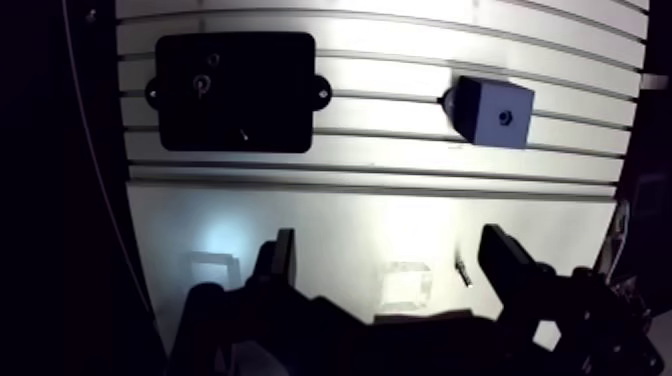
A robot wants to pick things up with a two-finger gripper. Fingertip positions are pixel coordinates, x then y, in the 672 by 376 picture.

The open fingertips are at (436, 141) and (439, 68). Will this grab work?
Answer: No

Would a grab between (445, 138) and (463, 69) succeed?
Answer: No

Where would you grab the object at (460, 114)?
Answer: [[462, 142], [482, 75]]

